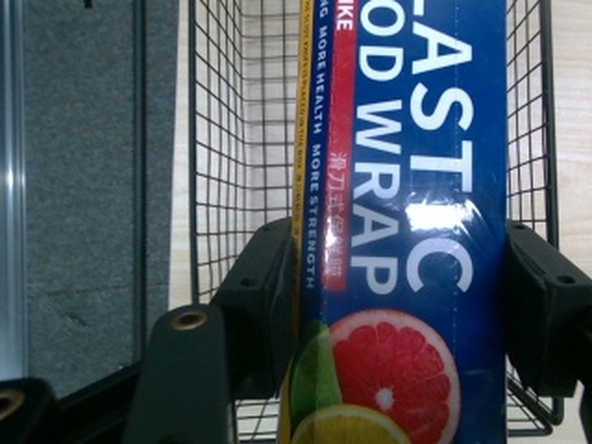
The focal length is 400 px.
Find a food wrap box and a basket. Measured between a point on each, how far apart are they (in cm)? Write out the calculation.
Food wrap box: pixel (396, 380), depth ≈ 8.0 cm
Basket: pixel (243, 36), depth ≈ 24.4 cm
Offset in the image plane ≈ 16.3 cm
Depth offset = 24.4 - 8.0 = 16.4 cm
Straight-line distance = sqrt(offset in the image plane^2 + depth offset^2) = sqrt(16.3^2 + 16.4^2) = 23.1 cm
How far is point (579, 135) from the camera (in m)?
0.243
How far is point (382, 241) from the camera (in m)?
0.084
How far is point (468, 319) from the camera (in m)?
0.084
